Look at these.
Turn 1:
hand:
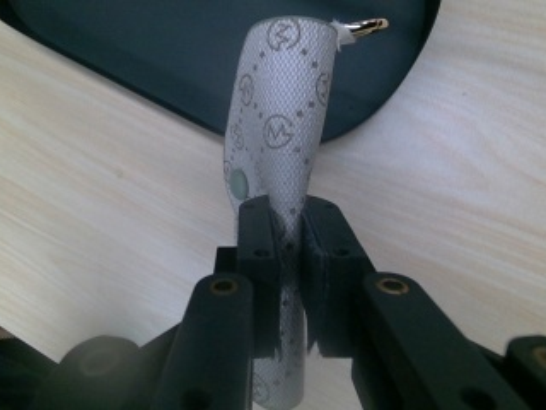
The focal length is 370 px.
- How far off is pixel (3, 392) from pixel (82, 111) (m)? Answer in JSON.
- {"value_m": 0.27}
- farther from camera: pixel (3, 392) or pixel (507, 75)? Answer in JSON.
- {"value": "pixel (3, 392)"}
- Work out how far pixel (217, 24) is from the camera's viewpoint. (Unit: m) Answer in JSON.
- {"value_m": 0.22}
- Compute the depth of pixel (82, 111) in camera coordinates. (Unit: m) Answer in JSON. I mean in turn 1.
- {"value_m": 0.24}
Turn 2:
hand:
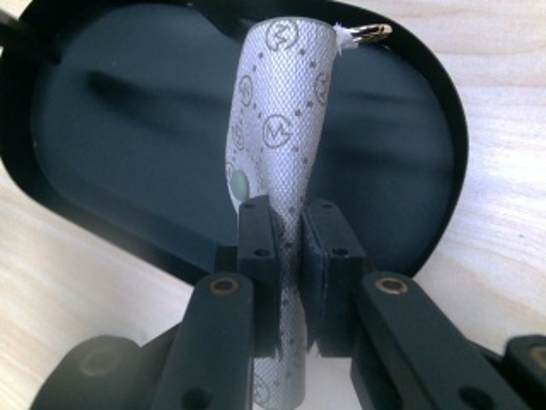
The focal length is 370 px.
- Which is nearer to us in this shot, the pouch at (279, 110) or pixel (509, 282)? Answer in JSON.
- {"value": "pouch at (279, 110)"}
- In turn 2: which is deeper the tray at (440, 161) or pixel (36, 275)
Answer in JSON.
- {"value": "pixel (36, 275)"}
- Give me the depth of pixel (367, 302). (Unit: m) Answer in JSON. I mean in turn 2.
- {"value_m": 0.07}
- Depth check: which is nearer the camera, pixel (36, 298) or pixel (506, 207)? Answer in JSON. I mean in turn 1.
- {"value": "pixel (506, 207)"}
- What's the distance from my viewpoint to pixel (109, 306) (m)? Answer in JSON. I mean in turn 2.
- {"value_m": 0.24}
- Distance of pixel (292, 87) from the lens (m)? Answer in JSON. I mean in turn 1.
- {"value_m": 0.09}
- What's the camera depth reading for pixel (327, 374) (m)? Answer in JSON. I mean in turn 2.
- {"value_m": 0.19}
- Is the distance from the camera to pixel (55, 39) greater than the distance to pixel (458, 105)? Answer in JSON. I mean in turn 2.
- {"value": true}
